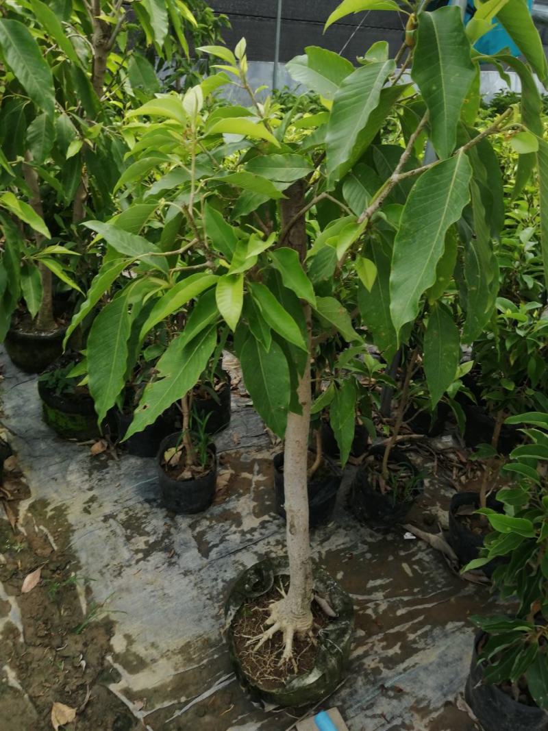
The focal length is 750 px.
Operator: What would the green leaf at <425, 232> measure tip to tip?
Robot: About 21 centimetres, I think.
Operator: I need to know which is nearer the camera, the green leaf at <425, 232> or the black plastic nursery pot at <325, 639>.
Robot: The nearer one is the green leaf.
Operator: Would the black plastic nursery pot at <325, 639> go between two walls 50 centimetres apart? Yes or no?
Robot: yes
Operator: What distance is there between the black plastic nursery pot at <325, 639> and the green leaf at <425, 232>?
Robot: 99 centimetres
